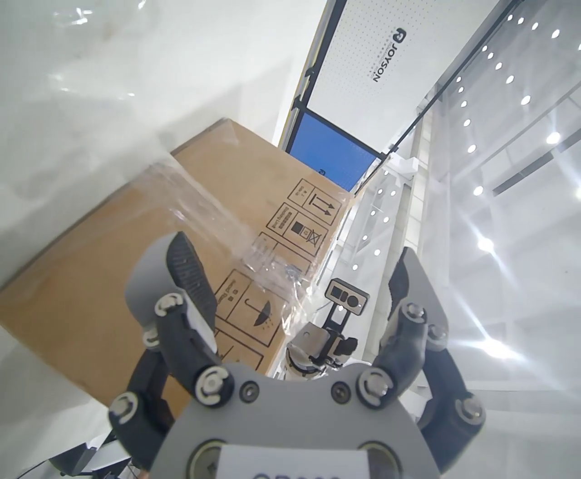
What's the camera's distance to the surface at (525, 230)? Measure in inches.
134 in

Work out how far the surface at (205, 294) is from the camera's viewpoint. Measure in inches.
4 in

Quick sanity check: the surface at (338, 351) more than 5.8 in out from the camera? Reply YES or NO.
YES

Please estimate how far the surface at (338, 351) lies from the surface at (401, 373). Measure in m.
0.23 m

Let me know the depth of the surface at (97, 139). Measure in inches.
5 in

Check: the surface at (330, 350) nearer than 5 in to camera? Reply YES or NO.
NO

